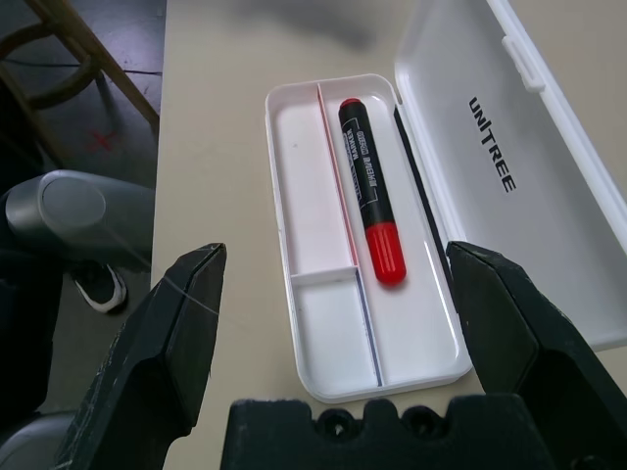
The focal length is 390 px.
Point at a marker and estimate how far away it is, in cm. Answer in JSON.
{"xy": [377, 215], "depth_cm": 21.0}
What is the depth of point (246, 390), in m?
0.189
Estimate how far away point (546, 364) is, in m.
0.075
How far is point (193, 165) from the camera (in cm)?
24.9
